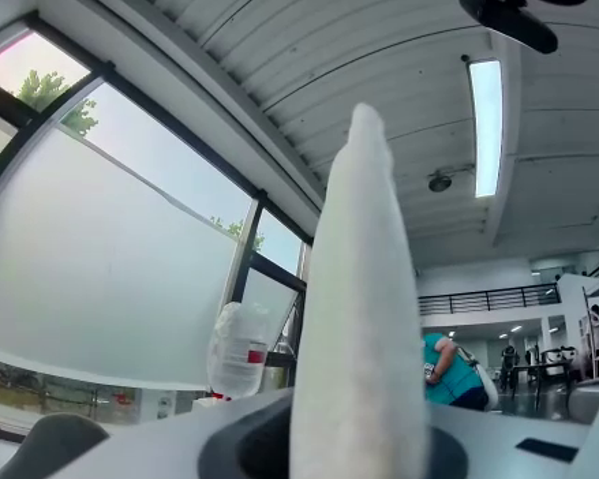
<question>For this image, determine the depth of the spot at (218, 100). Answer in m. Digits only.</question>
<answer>1.4</answer>
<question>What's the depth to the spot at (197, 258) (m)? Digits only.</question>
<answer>1.4</answer>
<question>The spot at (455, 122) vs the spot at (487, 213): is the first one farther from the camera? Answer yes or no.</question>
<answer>No.</answer>
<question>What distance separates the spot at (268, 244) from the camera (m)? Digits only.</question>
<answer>2.1</answer>
